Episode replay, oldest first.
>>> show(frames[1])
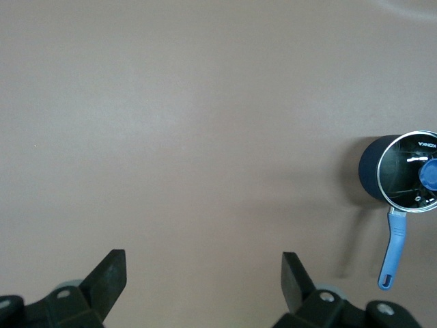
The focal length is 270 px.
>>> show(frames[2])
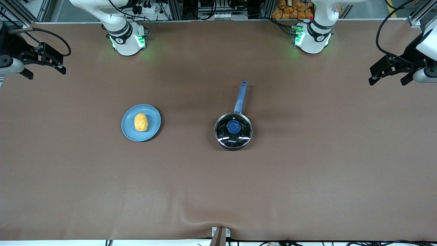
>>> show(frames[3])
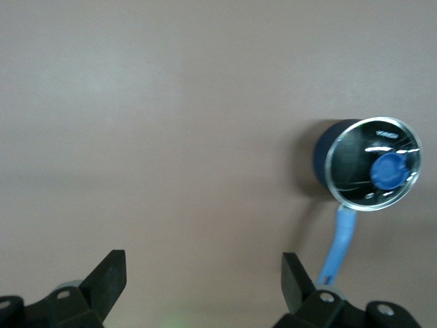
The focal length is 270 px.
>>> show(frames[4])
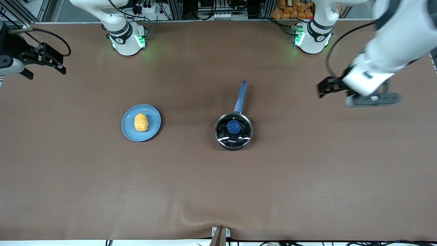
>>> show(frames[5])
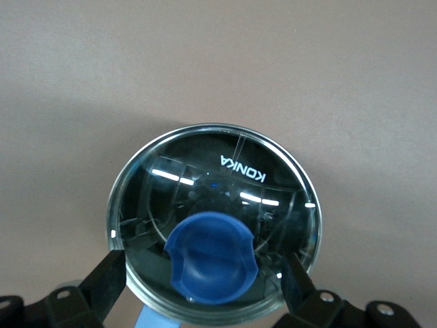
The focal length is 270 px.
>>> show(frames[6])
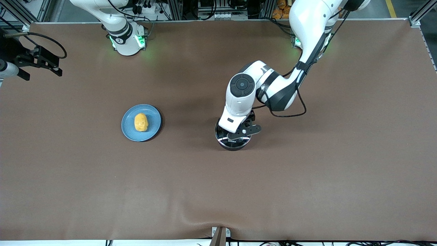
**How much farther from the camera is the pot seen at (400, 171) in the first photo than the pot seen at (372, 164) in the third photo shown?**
14.3 cm

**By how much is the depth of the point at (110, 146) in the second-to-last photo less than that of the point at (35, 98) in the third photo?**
22.7 cm

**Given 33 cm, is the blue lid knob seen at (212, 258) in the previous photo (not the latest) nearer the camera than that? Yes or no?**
yes

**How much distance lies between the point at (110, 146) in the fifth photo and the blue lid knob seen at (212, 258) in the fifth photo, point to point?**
18.6 cm

